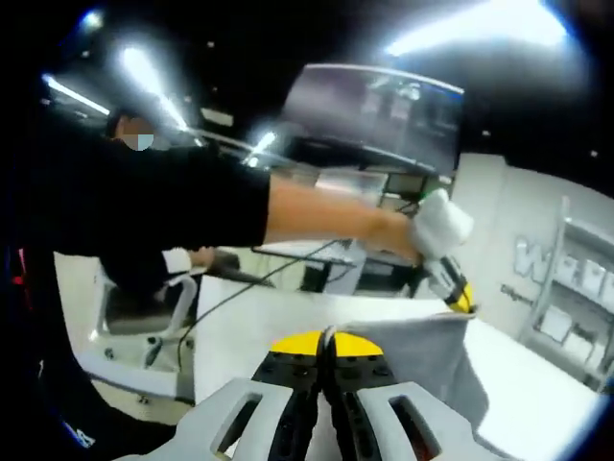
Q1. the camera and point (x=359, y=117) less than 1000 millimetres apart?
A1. Yes

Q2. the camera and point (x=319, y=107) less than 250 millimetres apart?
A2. No

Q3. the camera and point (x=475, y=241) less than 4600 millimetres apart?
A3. Yes

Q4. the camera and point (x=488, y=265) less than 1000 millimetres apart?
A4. No

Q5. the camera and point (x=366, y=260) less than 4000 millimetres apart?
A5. Yes

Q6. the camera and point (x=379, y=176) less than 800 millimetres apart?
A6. Yes

